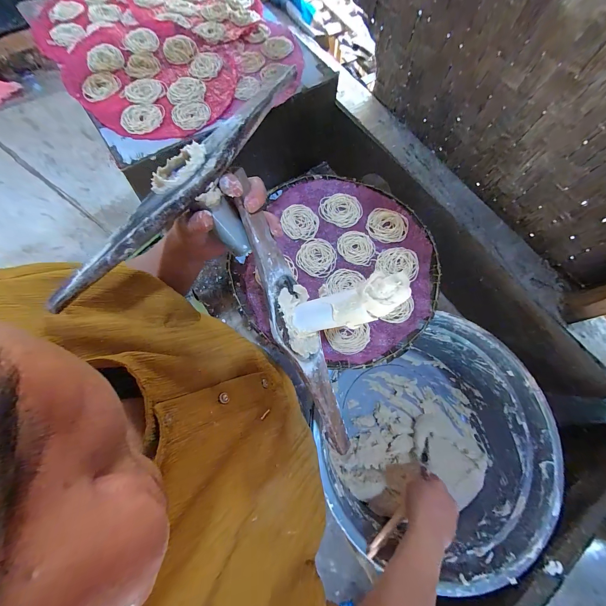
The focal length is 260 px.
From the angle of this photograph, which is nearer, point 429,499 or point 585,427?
point 429,499

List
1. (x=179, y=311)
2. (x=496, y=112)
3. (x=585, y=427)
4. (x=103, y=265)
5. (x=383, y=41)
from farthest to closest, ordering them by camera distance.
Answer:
(x=383, y=41) > (x=496, y=112) > (x=585, y=427) > (x=179, y=311) > (x=103, y=265)

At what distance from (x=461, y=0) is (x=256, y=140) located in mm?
483

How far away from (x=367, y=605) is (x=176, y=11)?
46.34 inches

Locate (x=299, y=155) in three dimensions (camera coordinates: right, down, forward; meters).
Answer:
(-0.009, -0.385, 0.681)

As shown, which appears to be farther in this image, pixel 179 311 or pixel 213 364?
pixel 179 311

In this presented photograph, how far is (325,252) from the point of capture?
493mm

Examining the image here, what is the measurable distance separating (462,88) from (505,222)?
33.0 cm

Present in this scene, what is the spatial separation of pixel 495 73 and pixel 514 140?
5.31 inches

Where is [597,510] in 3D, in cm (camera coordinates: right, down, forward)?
(45.5, 32.0, 40.4)

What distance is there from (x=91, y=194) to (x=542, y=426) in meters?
1.681

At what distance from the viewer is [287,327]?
26.8 centimetres

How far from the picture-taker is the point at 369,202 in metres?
0.538

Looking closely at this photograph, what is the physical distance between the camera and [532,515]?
0.426 meters

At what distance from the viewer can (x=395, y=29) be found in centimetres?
64.8

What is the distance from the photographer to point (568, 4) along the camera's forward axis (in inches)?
15.76

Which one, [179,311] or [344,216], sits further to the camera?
[344,216]

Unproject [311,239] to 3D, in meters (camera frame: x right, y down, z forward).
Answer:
(0.016, -0.121, 0.502)

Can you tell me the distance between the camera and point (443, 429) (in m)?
0.589

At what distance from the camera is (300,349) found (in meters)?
0.274

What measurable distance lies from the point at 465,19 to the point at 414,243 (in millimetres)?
458

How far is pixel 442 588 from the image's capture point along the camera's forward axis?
0.371m

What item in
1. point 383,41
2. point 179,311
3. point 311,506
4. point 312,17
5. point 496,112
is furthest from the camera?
point 312,17
